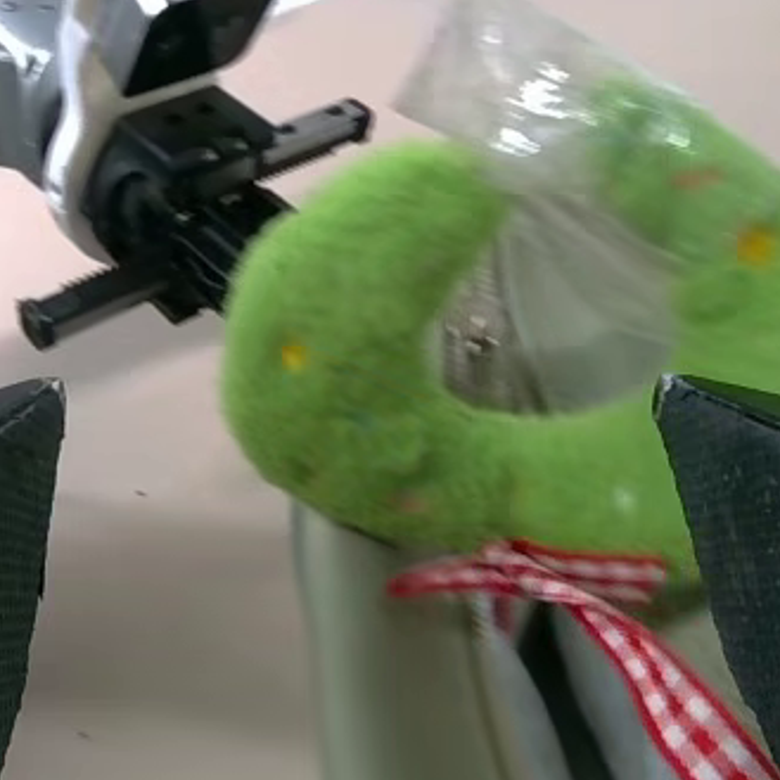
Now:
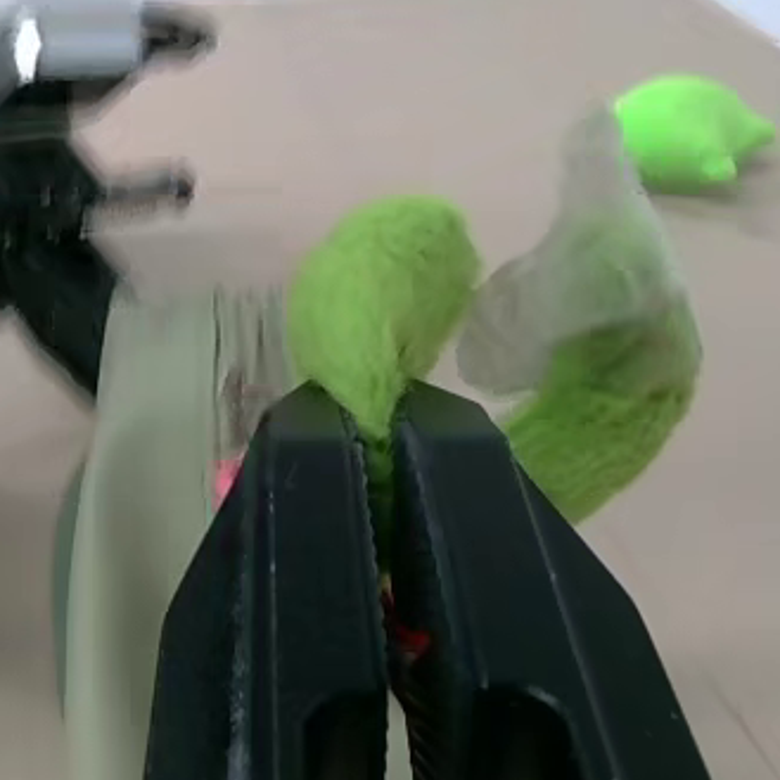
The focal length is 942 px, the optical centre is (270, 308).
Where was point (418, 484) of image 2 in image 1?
on the gripper
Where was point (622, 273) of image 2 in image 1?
moved
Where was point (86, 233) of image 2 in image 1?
[263, 182]
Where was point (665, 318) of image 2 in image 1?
moved
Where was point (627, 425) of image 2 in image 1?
on the gripper
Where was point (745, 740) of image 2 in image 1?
out of view
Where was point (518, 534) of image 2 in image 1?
on the gripper
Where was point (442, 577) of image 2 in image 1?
on the gripper
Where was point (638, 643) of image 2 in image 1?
on the gripper
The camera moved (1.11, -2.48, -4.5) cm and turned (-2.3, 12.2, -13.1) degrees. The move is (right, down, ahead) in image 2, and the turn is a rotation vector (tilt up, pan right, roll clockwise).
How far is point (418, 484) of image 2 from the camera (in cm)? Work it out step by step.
In image 1: it moves with the camera, so can't triangulate
Depth: about 7.5 cm
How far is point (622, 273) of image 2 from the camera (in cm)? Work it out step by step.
In image 1: it moved, so can't triangulate
Depth: about 10.0 cm
